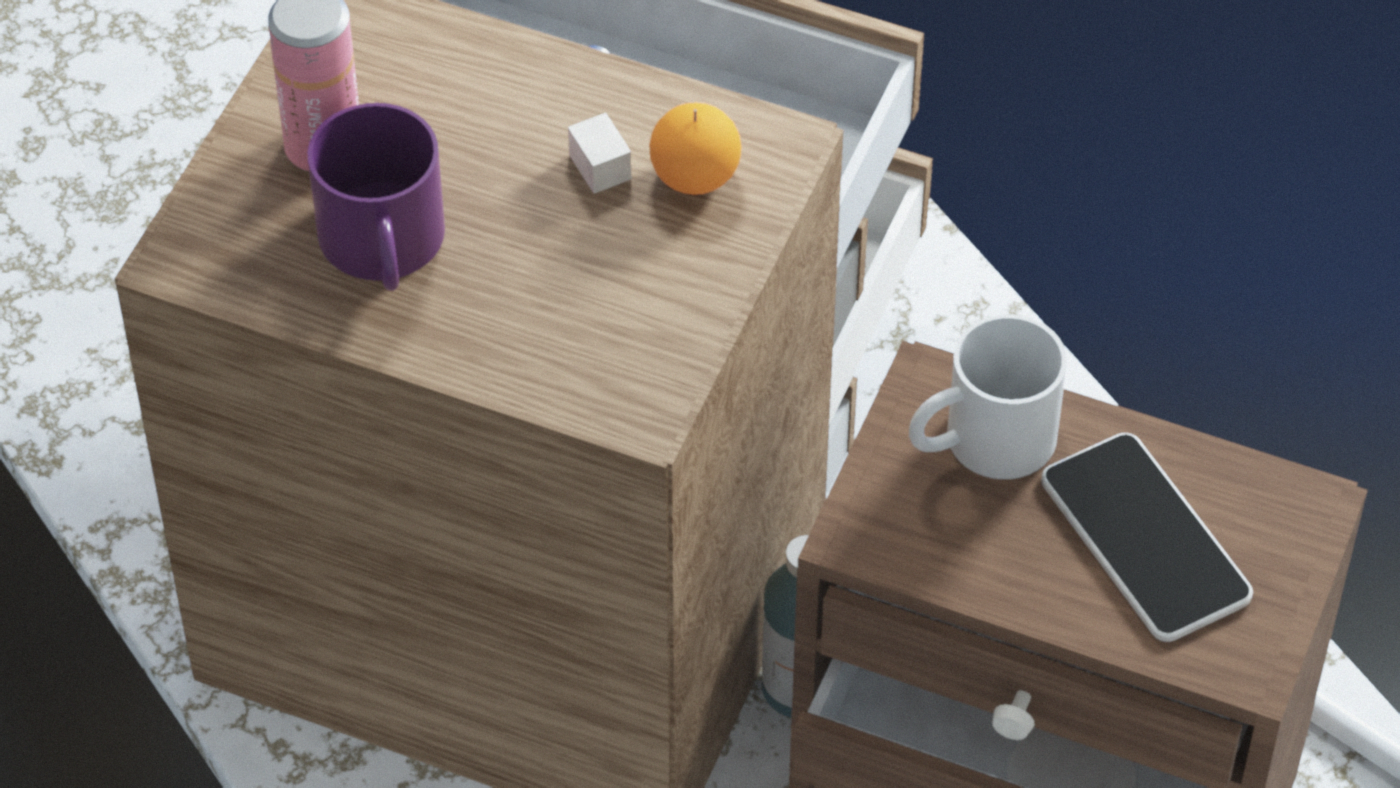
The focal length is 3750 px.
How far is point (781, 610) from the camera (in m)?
2.741
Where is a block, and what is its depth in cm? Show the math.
Location: (599, 153)
Edges: (580, 123), (619, 183)
Apparent size = √((619 - 580)² + (183 - 123)²) = 72 px
Real size ≈ 4.8 cm
Distance from the camera = focal length × real size / apparent size = 3750 × 4.8 / 72 = 250.0 cm
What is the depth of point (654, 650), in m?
2.561
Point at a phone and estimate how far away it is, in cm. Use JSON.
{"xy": [1146, 537], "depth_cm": 248.4}
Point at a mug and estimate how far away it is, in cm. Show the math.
Location: (377, 191)
Edges: (313, 202), (441, 191)
Apparent size = √((441 - 313)² + (202 - 191)²) = 128 px
Real size ≈ 8.3 cm
Distance from the camera = focal length × real size / apparent size = 3750 × 8.3 / 128 = 243.2 cm
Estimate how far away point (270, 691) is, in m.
2.826
